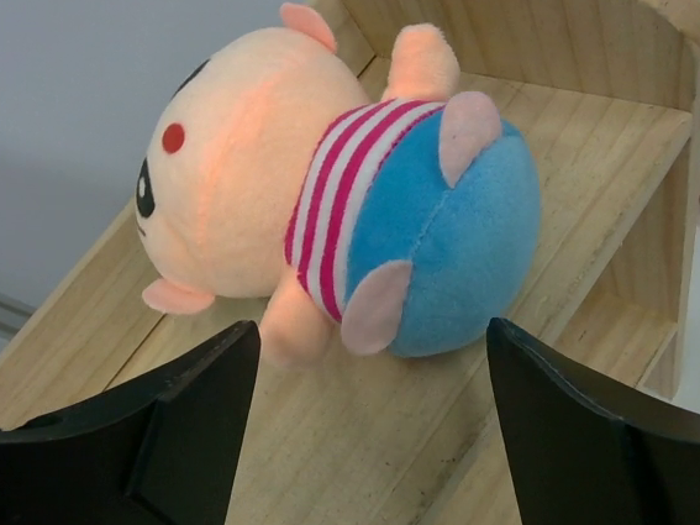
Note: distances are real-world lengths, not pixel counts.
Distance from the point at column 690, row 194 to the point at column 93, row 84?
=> 46.2 centimeters
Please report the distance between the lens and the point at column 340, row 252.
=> 14.9 centimeters
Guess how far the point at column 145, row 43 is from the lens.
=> 42.9 centimeters
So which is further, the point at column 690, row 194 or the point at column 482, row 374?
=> The point at column 690, row 194
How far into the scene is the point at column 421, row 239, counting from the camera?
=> 13.9 centimeters
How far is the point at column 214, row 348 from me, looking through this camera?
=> 11.7 centimeters
